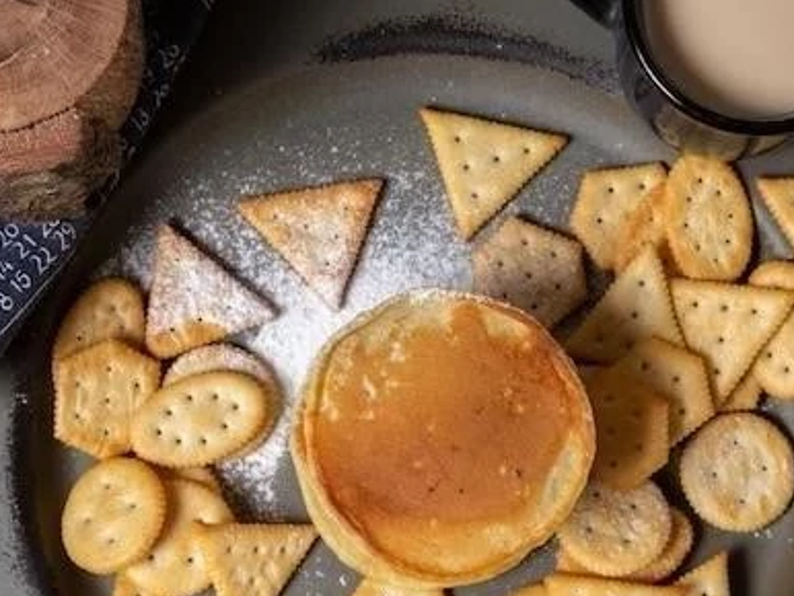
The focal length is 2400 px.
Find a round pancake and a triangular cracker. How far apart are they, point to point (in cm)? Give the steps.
Round pancake: pixel (441, 438), depth ≈ 76.6 cm
Triangular cracker: pixel (317, 231), depth ≈ 81.7 cm
Difference across the image ≈ 8.1 cm
Depth difference = 81.7 − 76.6 = 5.1 cm
Straight-line distance = √(difference across the image² + depth difference²) = √(8.1² + 5.1²) = 9.6 cm
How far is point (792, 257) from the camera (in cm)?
81.8
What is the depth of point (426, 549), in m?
0.76
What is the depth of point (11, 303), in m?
0.78
